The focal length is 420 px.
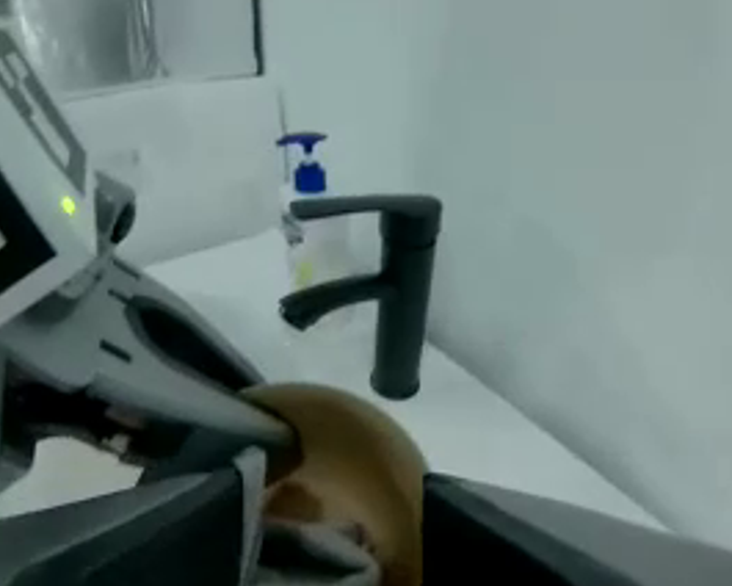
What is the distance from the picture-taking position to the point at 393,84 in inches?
15.50

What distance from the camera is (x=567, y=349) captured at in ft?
1.043

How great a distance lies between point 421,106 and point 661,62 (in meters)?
0.219

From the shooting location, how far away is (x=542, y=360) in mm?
341

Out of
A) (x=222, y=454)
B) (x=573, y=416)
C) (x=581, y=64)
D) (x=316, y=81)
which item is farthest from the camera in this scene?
(x=316, y=81)

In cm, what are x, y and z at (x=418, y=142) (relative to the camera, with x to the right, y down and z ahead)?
(5.3, -14.7, 39.1)

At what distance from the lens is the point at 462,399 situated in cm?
36.9

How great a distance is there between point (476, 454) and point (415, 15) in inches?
15.38

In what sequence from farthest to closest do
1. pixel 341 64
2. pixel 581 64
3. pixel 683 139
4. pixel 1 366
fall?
1. pixel 341 64
2. pixel 581 64
3. pixel 683 139
4. pixel 1 366

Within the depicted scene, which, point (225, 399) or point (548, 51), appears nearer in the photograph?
point (225, 399)

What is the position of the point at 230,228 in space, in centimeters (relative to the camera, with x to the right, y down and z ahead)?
(-21.9, -10.4, 64.5)

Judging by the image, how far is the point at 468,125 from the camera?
1.103 feet

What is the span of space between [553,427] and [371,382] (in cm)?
16.8

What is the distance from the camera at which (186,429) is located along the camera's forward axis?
12.8cm

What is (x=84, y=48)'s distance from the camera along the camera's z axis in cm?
46.3

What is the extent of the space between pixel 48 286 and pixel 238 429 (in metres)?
0.087

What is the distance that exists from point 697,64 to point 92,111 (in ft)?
2.107

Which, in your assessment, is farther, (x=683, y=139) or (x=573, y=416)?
(x=573, y=416)

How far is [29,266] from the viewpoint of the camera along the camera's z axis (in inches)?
2.88

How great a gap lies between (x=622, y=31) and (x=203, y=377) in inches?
11.84

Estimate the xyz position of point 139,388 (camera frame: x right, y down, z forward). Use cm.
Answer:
(-6.7, 3.0, 11.4)

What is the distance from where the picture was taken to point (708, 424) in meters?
0.232

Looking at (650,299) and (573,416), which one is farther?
(573,416)
